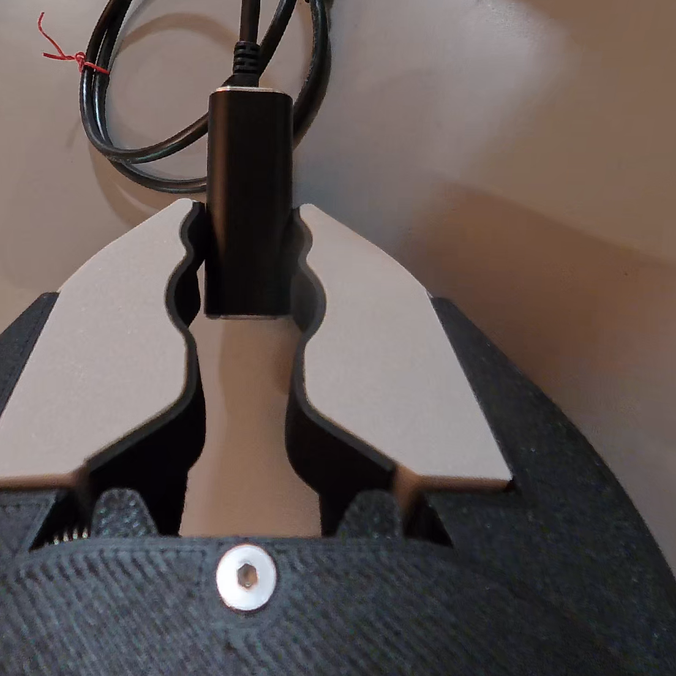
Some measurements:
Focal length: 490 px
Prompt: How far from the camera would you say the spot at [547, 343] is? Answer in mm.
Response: Approx. 138 millimeters

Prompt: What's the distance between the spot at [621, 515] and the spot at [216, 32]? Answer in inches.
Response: Approx. 8.9 inches

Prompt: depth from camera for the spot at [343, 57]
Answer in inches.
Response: Approx. 6.8 inches

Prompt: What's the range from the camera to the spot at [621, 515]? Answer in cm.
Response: Approx. 7.1 centimeters

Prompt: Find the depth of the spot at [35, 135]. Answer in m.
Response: Approx. 0.235 meters

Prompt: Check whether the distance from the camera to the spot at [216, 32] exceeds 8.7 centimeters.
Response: Yes

